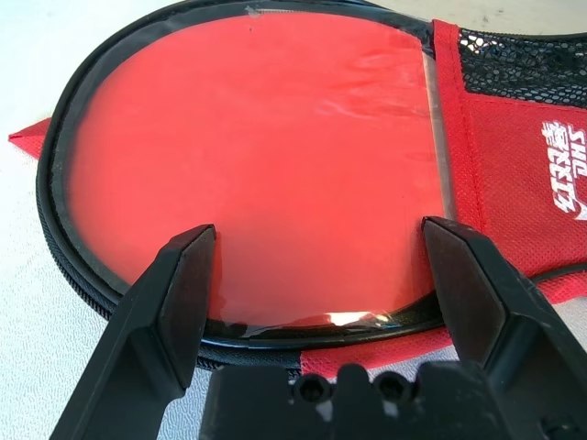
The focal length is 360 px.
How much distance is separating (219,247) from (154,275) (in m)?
0.039

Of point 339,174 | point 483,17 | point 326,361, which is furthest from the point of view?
point 483,17

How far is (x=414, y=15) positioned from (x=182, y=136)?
15.0 cm

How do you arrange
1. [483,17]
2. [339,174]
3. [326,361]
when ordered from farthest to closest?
1. [483,17]
2. [339,174]
3. [326,361]

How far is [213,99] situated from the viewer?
6.25 inches

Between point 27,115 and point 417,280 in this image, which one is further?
point 27,115

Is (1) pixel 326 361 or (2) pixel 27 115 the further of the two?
(2) pixel 27 115

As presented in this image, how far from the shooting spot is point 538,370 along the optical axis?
0.069 metres

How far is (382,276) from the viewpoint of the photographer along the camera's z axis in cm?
11.7

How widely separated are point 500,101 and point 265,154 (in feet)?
0.325

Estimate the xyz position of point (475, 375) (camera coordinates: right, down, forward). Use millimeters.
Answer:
(31, 26, 61)

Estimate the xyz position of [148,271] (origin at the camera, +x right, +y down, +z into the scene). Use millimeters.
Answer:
(-36, 12, 90)

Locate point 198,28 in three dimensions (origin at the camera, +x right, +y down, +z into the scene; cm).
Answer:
(-4.7, -9.6, 17.9)

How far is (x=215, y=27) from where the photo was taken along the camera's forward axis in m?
0.180

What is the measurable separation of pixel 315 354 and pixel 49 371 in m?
0.093

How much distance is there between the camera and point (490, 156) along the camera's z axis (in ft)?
0.446

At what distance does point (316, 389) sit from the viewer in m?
0.063

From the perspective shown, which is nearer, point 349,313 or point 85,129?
point 349,313

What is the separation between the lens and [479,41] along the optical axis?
6.33 inches

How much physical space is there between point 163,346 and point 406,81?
0.465 ft

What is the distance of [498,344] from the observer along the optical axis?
7.6 cm

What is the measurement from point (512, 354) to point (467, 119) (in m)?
0.100

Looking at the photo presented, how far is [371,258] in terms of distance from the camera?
0.396ft
